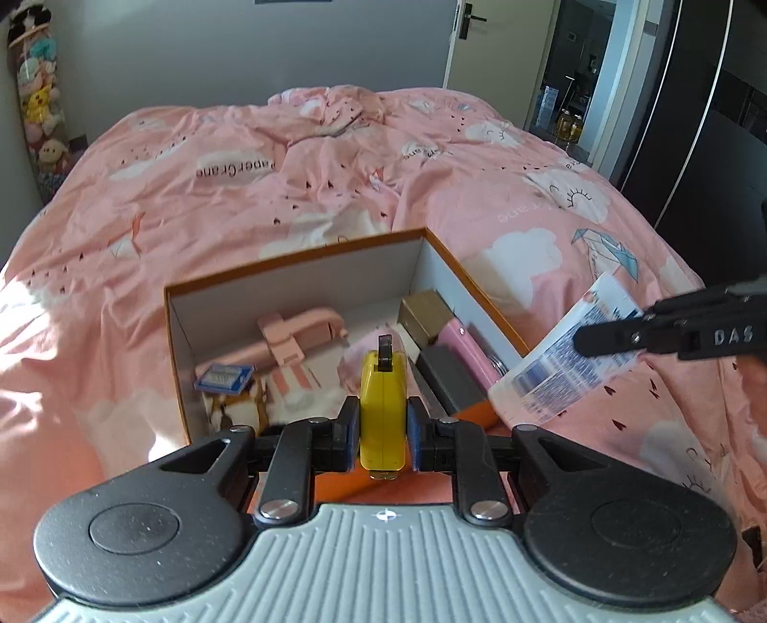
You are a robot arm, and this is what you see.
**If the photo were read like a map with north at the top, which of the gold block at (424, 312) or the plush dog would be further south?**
The plush dog

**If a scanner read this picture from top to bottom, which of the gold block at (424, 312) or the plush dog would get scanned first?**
The gold block

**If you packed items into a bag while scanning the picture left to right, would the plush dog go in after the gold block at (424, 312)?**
No

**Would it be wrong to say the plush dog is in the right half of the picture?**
Yes

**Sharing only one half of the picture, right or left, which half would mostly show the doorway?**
Right

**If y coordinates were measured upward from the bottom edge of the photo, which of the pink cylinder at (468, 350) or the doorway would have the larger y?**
The doorway

